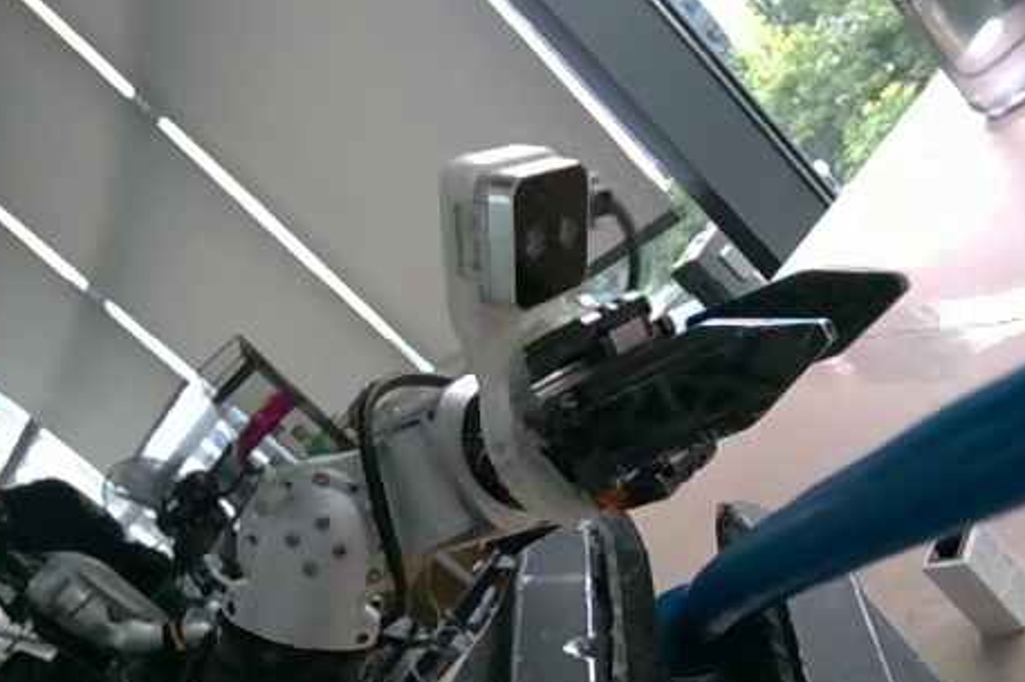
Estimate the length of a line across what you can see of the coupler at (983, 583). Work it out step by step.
Actual size ≈ 2.5 cm
Edge pixels: (958, 607), (1016, 554)
Size in the image = sqrt((1016 - 958)^2 + (607 - 554)^2) = 79 px
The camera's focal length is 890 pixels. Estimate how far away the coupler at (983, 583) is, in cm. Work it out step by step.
Distance from the camera = focal length * actual size / size in the image = 890 * 2.5 / 79 = 28.2 cm
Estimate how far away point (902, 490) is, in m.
0.055
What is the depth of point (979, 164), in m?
0.547
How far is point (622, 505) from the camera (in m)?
0.292
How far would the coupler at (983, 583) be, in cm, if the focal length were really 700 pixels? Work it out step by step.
Distance from the camera = focal length * actual size / size in the image = 700 * 2.5 / 79 = 22.2 cm
